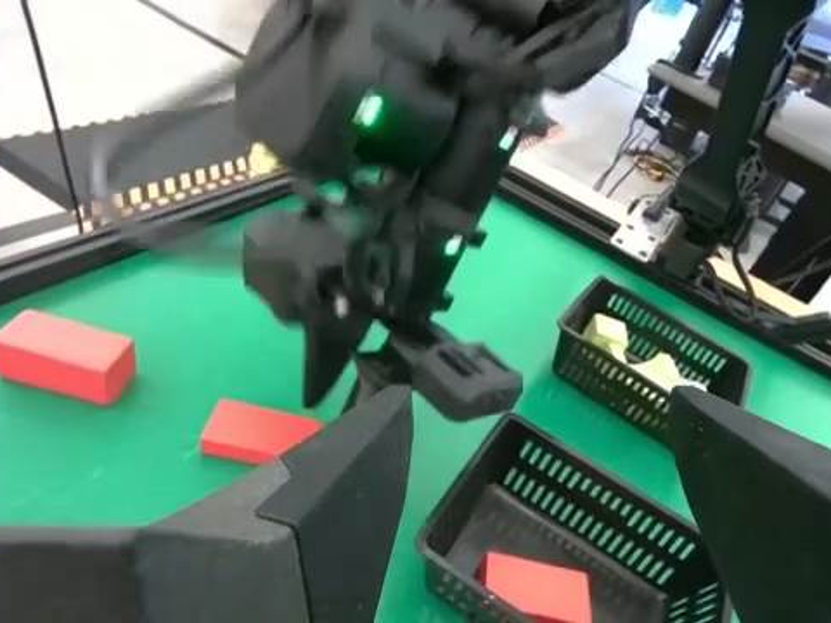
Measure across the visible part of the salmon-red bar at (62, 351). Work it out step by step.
True size ≈ 4.2 cm
Edges: (52, 391), (71, 321)
Size in the image = √((71 - 52)² + (391 - 321)²) = 73 px
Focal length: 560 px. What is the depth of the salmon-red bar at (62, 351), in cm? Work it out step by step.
Depth = focal length · true size / size in the image = 560 · 4.2 / 73 = 32.2 cm
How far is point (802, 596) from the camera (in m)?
0.067
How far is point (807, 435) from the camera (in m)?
0.548
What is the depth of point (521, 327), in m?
0.527
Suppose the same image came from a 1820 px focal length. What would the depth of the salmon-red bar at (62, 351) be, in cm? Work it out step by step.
Depth = focal length · true size / size in the image = 1820 · 4.2 / 73 = 104.7 cm
